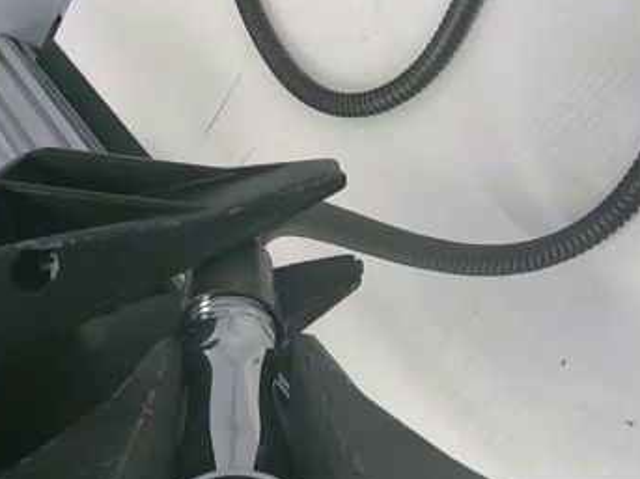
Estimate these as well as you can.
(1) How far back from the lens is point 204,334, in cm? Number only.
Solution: 13.3
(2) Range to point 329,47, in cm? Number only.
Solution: 43.2
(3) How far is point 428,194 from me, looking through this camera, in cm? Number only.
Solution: 38.9
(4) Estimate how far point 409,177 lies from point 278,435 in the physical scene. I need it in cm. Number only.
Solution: 29.3
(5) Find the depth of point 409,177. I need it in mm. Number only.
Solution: 396
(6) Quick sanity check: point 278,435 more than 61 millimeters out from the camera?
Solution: yep
